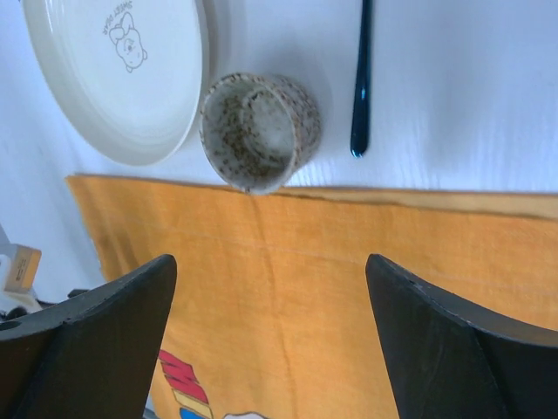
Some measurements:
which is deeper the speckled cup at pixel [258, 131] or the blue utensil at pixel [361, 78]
speckled cup

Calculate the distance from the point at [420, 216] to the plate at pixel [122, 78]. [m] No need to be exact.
0.26

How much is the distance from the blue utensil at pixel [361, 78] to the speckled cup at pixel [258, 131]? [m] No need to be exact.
0.08

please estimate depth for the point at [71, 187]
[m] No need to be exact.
0.40

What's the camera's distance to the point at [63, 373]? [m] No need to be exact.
0.07

